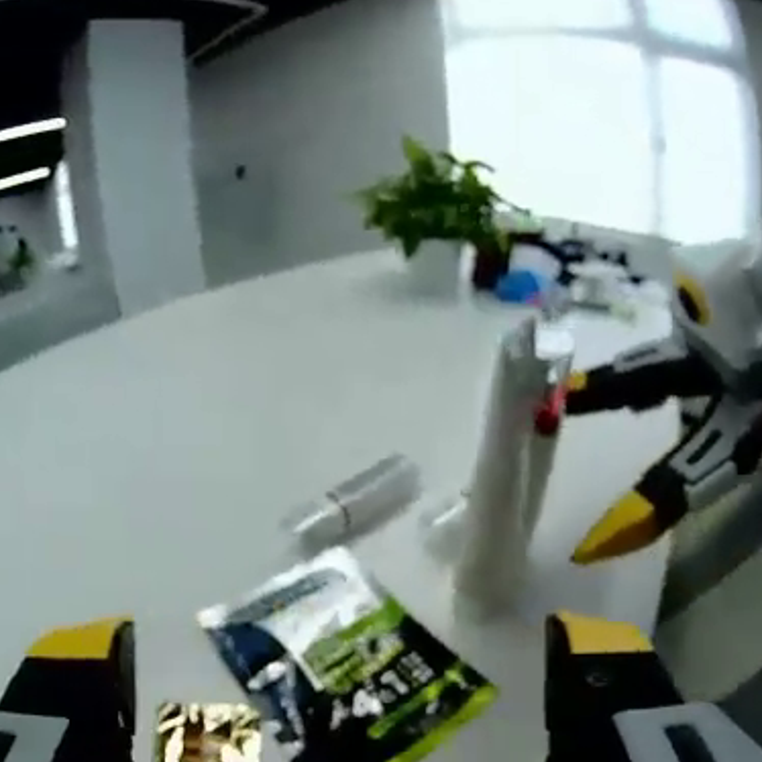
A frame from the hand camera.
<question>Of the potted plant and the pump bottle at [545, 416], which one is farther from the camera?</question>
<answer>the potted plant</answer>
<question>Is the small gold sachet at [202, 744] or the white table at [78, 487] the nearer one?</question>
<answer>the small gold sachet</answer>
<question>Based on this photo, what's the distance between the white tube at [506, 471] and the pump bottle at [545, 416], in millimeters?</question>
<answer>54 millimetres</answer>
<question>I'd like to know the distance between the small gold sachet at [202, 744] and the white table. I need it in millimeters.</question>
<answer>308 millimetres</answer>
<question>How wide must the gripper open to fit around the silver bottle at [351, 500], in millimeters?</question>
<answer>46 millimetres</answer>
